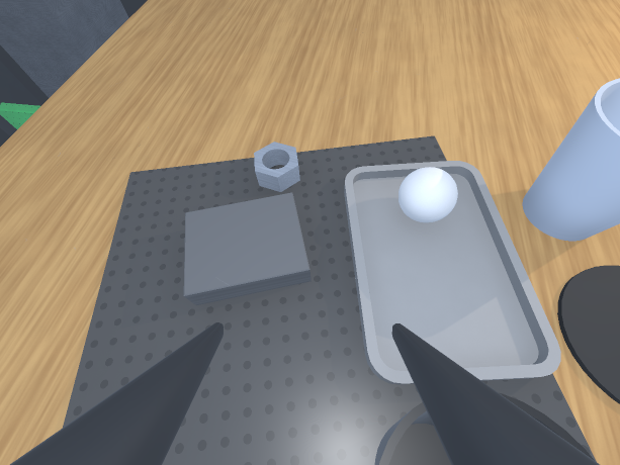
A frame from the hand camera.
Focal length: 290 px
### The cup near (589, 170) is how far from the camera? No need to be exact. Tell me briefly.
178 millimeters or so.

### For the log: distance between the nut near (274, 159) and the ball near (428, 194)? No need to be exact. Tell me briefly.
Around 143 millimeters.

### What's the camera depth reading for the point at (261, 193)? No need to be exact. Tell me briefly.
About 263 millimeters from the camera.

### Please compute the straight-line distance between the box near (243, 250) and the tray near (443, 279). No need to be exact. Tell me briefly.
Straight line: 148 millimeters.

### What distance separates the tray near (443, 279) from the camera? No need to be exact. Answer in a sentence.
The tray near (443, 279) sits about 210 millimeters away.

